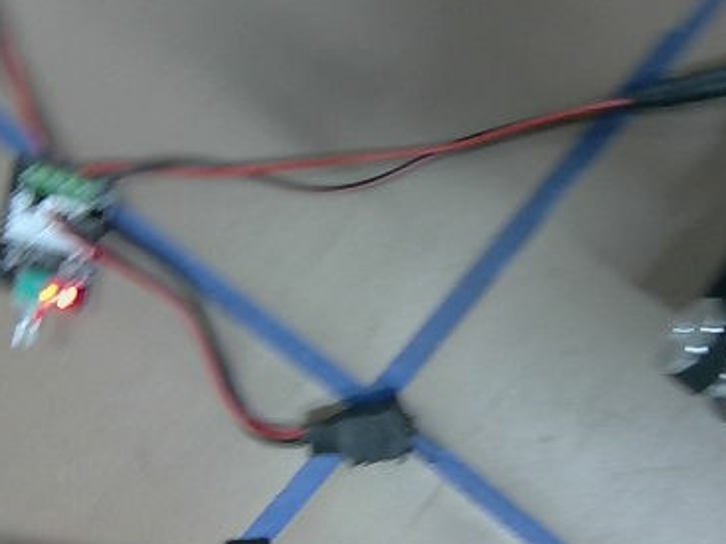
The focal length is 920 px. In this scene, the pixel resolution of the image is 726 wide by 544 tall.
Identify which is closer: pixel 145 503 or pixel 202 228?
pixel 202 228

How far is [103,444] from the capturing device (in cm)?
35.9

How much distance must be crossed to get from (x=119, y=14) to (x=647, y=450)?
24.7 centimetres

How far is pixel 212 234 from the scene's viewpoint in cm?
33.9

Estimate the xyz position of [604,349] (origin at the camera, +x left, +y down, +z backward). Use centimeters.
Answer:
(-8.9, 2.9, -33.2)

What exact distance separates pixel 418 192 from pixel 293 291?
5.8 cm

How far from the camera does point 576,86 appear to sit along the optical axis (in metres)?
0.315

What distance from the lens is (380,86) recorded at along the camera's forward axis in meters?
0.323

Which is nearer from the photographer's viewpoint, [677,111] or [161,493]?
[677,111]

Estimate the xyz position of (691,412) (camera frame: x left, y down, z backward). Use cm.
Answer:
(-12.2, 5.3, -33.2)

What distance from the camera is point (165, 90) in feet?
1.086

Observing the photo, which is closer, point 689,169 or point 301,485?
point 689,169

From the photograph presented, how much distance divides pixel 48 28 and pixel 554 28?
17.7cm

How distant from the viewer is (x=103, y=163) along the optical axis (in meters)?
0.338

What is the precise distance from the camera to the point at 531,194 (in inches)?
12.76

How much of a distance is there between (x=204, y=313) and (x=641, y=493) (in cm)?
17.6

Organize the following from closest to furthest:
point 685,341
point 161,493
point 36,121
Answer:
point 685,341
point 36,121
point 161,493

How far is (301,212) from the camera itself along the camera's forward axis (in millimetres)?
334

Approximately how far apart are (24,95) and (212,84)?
6.6 centimetres

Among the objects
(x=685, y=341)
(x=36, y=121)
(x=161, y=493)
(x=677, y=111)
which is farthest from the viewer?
(x=161, y=493)

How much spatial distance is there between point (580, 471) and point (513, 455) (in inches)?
1.03

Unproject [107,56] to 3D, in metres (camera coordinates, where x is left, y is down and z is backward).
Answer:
(0.089, -0.076, -0.331)

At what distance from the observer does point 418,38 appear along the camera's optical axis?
12.53 inches
